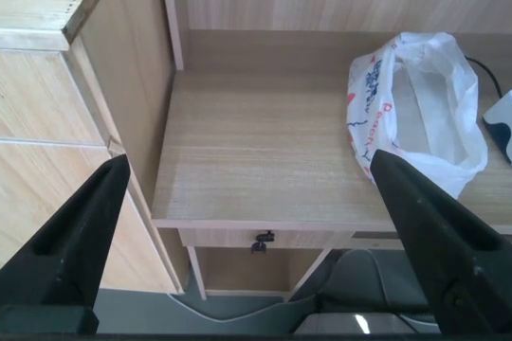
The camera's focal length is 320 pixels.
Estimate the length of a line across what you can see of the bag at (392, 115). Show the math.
True size ~ 19.6 cm
Edge pixels: (347, 115), (476, 115)
Size in pixels = 476 - 347 = 129 px
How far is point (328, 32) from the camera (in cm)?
70.1
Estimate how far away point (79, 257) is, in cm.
8.7
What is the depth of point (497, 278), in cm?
7.2
